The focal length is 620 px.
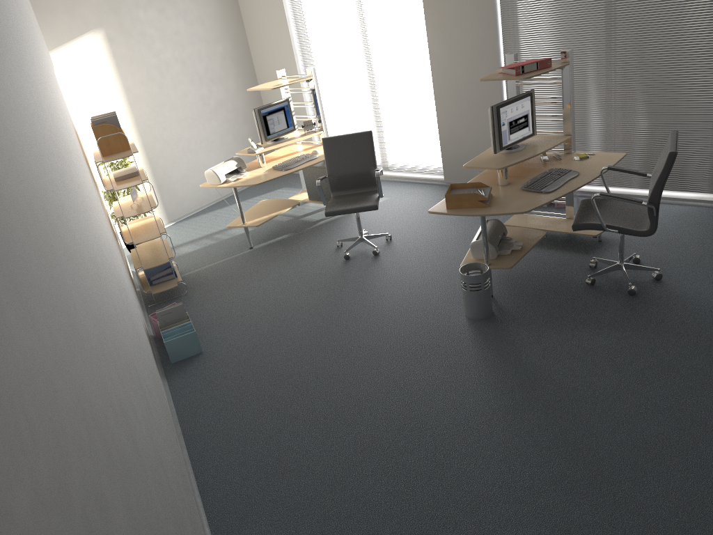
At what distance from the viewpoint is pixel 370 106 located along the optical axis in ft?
24.5

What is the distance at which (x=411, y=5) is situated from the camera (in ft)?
21.3

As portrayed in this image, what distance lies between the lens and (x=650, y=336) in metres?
3.96

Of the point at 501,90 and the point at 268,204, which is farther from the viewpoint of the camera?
the point at 268,204

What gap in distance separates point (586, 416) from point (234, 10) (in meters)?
6.74

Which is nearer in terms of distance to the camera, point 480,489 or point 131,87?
point 480,489

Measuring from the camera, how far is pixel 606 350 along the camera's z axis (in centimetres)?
392

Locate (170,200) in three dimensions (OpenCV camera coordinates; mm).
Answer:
(-2295, -822, 7636)

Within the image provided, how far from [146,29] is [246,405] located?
4977 mm

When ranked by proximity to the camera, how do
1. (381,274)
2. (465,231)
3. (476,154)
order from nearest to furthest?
(381,274), (465,231), (476,154)

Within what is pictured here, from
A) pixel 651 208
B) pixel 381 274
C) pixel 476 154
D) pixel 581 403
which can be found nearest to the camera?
pixel 581 403

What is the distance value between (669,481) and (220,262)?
15.0 ft

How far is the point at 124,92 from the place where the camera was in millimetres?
6963

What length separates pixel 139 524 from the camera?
1.30 metres

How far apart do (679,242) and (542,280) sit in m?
1.20

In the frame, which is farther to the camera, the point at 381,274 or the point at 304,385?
the point at 381,274

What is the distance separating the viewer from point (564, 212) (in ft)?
19.3

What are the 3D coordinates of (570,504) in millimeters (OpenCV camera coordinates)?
(1014, 1123, 2925)

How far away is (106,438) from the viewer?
1.27 metres

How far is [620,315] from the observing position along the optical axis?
4.22m

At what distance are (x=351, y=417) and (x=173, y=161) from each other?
493 cm

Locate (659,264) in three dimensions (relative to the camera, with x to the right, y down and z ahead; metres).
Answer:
(2.32, -0.02, 4.74)

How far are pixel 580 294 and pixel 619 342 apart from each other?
0.66 metres
